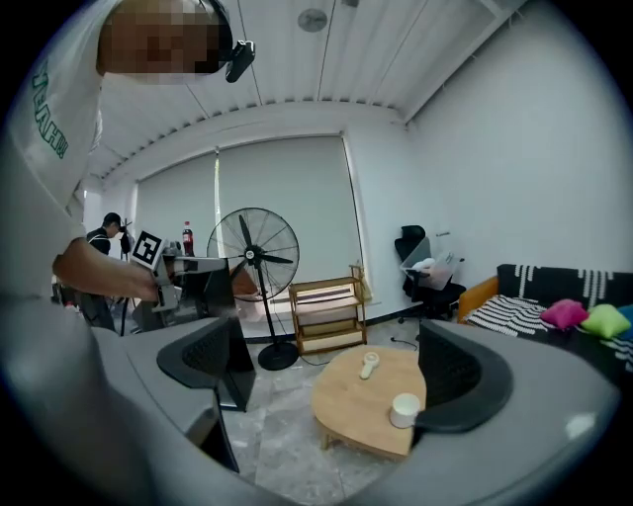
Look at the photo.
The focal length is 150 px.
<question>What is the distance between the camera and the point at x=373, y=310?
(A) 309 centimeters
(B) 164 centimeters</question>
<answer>(B)</answer>
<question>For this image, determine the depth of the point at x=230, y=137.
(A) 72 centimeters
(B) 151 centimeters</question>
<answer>(B)</answer>
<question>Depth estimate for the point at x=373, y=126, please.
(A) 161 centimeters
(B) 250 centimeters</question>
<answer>(A)</answer>
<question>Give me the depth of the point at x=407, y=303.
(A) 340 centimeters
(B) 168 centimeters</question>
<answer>(B)</answer>
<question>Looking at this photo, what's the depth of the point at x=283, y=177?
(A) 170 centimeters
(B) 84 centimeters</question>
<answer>(A)</answer>
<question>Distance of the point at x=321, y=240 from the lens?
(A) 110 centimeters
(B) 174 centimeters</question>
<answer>(B)</answer>
